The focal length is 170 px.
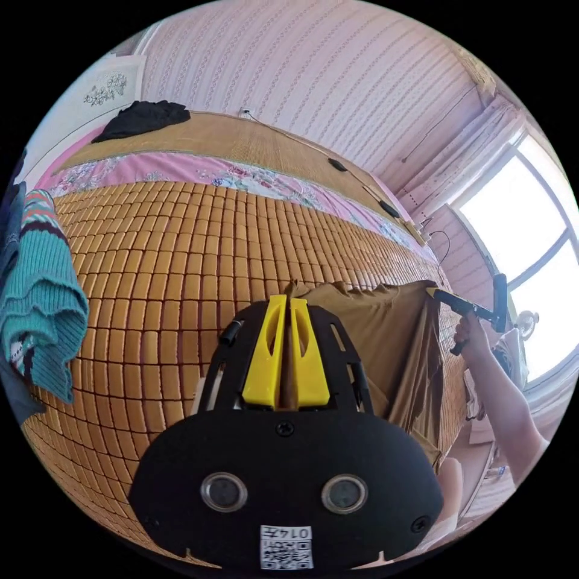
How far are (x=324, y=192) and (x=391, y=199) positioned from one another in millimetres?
929

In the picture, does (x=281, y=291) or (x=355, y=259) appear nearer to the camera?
(x=281, y=291)

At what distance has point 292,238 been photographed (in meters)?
0.340

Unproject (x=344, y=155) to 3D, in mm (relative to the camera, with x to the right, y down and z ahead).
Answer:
(433, -1184, 1123)

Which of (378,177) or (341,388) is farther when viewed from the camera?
(378,177)

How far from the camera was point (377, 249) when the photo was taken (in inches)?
19.81

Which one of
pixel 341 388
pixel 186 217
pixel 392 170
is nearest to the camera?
pixel 341 388

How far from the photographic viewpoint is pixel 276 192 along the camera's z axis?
1.313 ft

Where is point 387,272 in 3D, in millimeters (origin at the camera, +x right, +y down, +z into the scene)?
(285, -67, 466)

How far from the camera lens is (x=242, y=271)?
0.827ft

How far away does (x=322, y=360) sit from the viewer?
0.076 meters

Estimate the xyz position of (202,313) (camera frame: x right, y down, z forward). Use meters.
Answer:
(-0.115, 0.024, 0.196)

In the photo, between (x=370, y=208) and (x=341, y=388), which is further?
(x=370, y=208)

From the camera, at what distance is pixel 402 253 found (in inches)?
24.01

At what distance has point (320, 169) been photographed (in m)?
0.652

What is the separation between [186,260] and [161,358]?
0.139 m

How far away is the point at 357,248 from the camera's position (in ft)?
1.447

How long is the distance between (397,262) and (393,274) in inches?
4.31

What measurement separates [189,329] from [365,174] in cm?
155.0

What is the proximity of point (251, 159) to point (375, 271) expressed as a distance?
532mm

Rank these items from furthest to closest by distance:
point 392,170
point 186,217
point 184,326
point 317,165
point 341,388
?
point 392,170
point 317,165
point 186,217
point 184,326
point 341,388

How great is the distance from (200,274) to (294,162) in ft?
2.099

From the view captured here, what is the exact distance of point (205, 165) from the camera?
340mm
